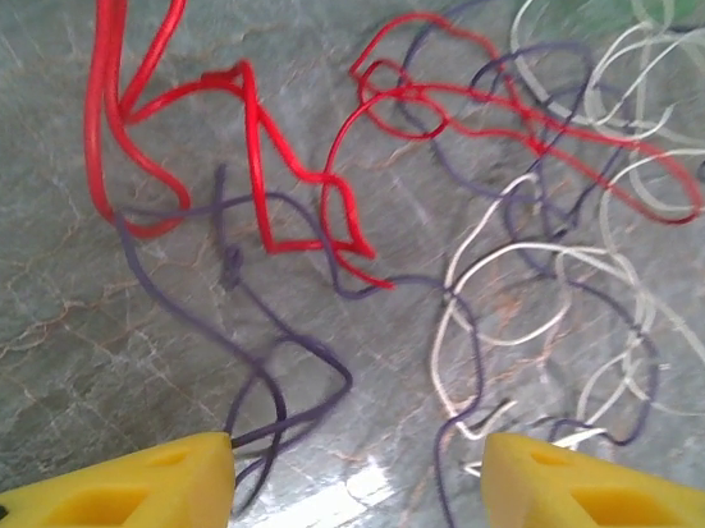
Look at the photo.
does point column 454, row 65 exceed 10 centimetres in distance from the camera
Yes
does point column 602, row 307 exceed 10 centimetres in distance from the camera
Yes
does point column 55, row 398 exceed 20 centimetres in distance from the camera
No
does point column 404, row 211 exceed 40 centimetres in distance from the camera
No
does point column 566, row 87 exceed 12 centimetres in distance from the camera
Yes
